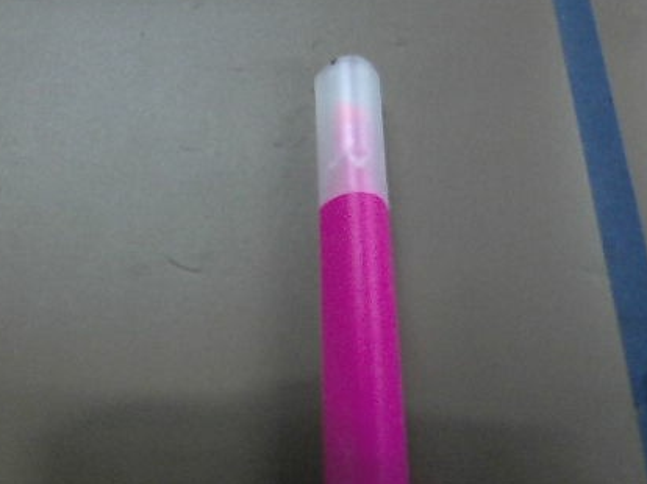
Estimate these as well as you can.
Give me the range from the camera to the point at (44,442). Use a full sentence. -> Measured from the camera, the point at (44,442) is 14.6 cm away.
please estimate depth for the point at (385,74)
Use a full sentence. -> The camera is separated from the point at (385,74) by 18.2 cm.
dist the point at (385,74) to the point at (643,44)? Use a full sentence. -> The direct distance between the point at (385,74) and the point at (643,44) works out to 6.7 cm.
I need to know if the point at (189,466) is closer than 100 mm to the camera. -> No
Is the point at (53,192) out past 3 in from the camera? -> Yes
